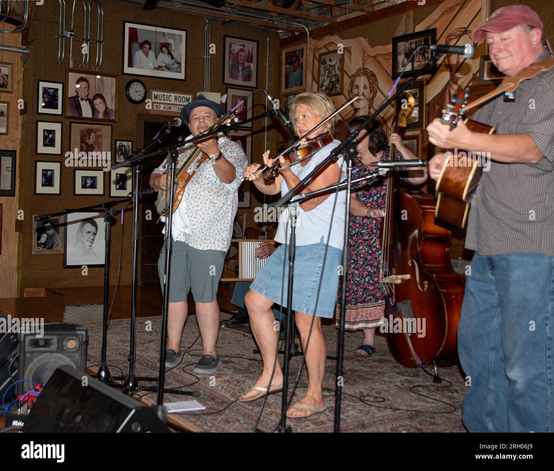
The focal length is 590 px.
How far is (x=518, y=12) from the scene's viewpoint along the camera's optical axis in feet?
7.05

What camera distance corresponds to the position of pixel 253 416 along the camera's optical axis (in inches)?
118

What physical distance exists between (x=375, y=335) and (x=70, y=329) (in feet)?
10.3

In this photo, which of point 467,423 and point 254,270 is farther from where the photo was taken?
point 254,270

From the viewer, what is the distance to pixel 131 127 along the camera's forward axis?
8.06m

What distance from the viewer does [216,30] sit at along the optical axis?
856cm

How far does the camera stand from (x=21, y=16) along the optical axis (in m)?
6.90

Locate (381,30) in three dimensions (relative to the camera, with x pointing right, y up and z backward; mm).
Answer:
(1300, 2552, -7289)

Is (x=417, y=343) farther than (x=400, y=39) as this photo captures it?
No

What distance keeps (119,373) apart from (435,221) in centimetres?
220

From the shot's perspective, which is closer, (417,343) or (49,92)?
(417,343)

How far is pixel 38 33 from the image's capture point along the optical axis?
7367mm

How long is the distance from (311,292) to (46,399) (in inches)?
49.8

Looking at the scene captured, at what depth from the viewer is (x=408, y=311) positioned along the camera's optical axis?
12.0 ft

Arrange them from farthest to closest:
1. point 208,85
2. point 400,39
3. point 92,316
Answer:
point 208,85 > point 400,39 > point 92,316

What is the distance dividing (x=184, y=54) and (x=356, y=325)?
18.1ft

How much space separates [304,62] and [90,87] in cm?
301

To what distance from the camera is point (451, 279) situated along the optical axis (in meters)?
3.55

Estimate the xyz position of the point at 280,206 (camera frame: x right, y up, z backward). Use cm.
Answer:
(1, 12, -240)

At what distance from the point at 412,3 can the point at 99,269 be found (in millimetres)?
5207

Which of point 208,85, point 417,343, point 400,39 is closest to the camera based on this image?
point 417,343

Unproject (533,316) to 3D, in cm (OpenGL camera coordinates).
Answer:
(95, -30, -216)

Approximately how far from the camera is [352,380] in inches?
147
